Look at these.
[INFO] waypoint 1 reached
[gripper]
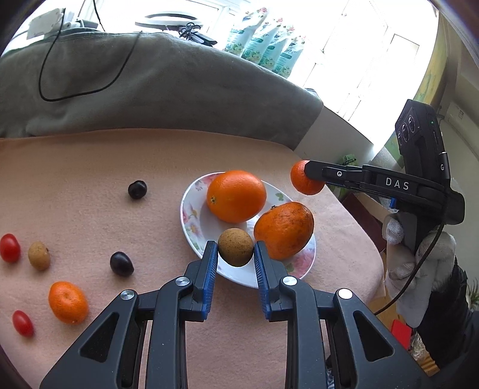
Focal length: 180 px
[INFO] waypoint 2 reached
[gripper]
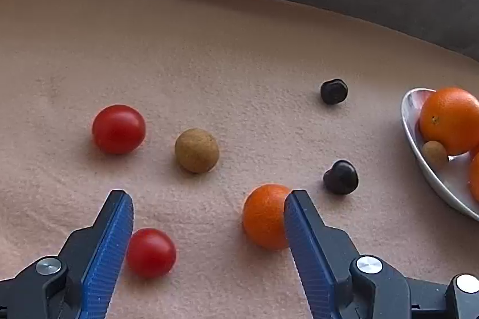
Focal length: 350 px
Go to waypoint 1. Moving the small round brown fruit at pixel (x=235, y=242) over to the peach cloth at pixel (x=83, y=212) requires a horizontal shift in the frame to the left.
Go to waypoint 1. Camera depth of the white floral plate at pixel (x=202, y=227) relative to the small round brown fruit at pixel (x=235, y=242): farther.
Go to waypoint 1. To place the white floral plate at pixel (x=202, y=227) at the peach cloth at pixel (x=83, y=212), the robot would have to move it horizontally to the left in the image.
